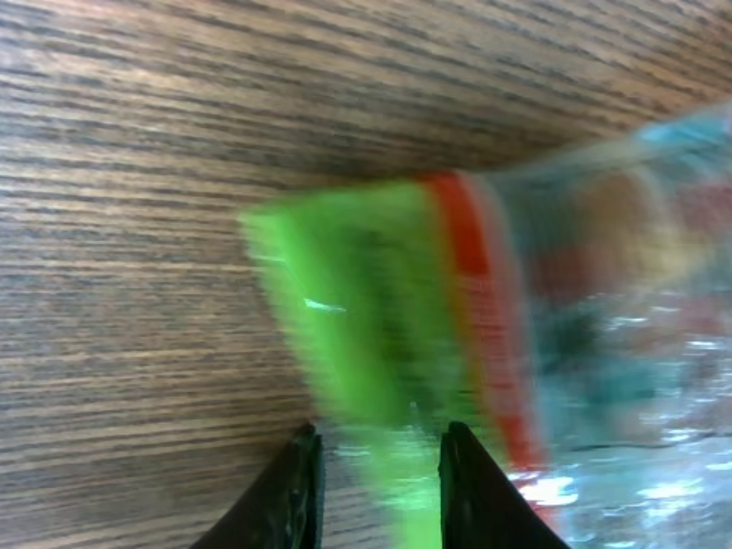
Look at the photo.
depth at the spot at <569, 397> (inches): 4
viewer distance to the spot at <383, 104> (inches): 3
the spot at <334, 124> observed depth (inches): 3
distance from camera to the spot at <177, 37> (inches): 3
